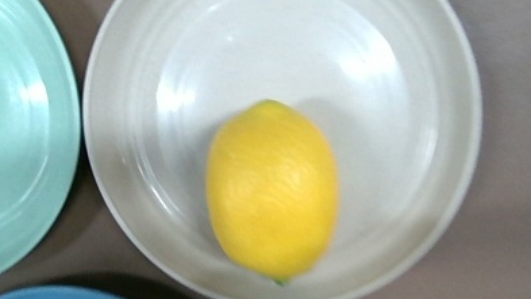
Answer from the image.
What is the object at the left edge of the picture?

It is a mint-green dish, such as a plate or bowl.

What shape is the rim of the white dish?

The rim is round, like a circle.

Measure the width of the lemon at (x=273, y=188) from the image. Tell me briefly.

The width across the lemon at (x=273, y=188) works out to 58 mm.

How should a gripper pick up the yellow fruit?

Grip it gently around its sides and lift straight up, without squeezing hard enough to bruise it.

